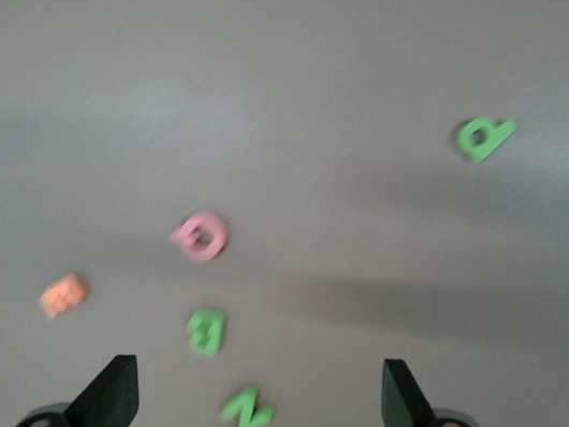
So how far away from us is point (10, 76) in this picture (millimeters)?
roughly 317 mm
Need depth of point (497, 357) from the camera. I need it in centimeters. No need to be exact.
roughly 30 cm
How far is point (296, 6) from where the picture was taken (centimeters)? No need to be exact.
roughly 28 cm
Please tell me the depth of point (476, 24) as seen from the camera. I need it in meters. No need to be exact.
roughly 0.27 m
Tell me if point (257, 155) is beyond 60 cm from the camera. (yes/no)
no
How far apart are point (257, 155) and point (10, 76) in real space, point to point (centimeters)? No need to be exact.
roughly 20 cm
